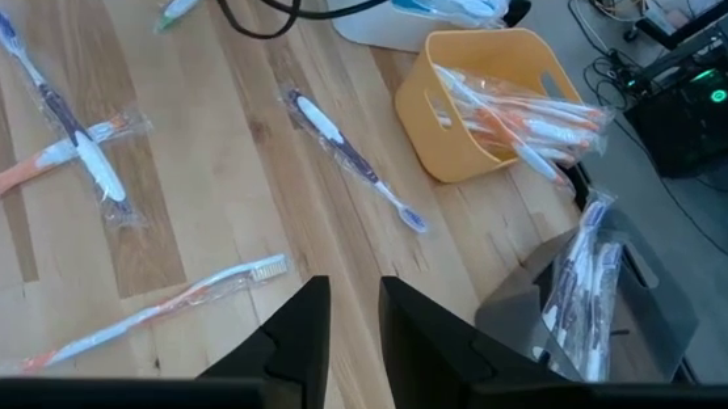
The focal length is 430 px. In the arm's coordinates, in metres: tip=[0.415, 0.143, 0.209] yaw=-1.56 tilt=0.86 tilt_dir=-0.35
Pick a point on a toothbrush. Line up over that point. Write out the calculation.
Toothbrush: pixel (245, 275)
Where the gripper would land: (211, 369)
Gap right in the picture ≈ 0.019 m
Gap up in the picture ≈ 0.070 m
Picture right, in the arm's axes = (cos(yaw), sin(yaw)) = (cos(-1.56), sin(-1.56)) = (0.011, -1.000)
Picture up, in the arm's axes = (-sin(yaw), cos(yaw)) = (1.000, 0.011)
Move = gap right × picture right + gap up × picture up = 0.019 × (0.011, -1.000) + 0.070 × (1.000, 0.011) = (0.070, -0.018) m
New position = tip + move = (0.415, 0.143) + (0.070, -0.018) = (0.485, 0.125) m
Distance to move = √(0.070² + (-0.018)²) = 0.072 m
Lined up before the move (within 0.02 m)? 0.072 ≥ 0.02, so no
